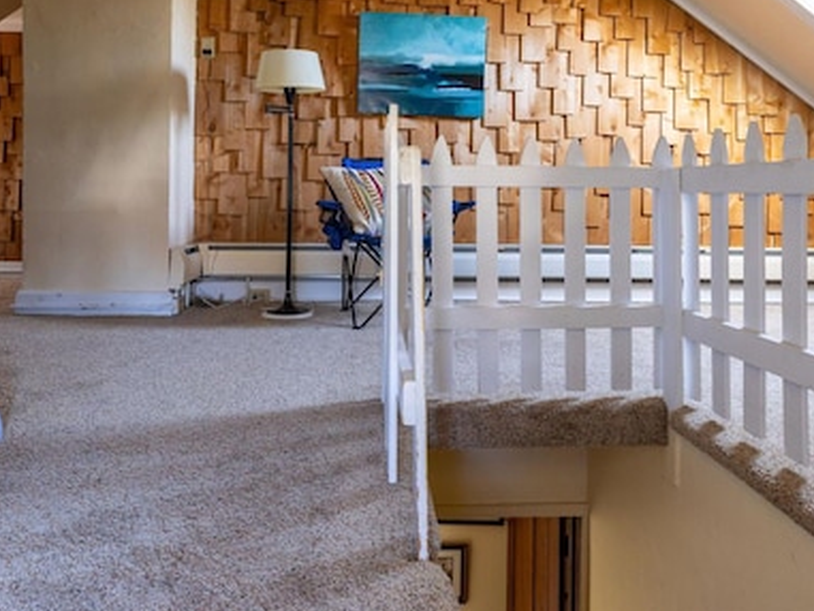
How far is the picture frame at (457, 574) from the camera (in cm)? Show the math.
Opposite edges: (458, 542), (459, 603)
Physical size: about 37.0 cm
Size in pixels = sqrt((459 - 458)^2 + (603 - 542)^2) = 61 px
Focal length: about 680 px
Distance from the camera = focal length * physical size / size in pixels = 680 * 37.0 / 61 = 412.5 cm
